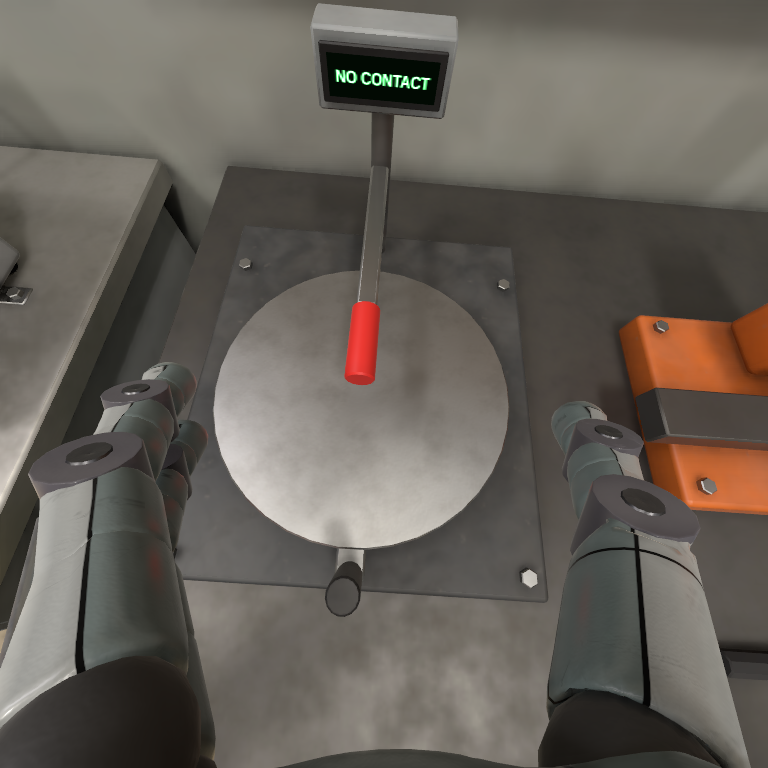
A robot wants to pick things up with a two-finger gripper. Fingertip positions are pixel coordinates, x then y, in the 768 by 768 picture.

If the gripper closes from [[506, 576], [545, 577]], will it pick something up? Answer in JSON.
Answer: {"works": true}

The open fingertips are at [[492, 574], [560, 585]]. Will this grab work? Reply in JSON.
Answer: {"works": true}

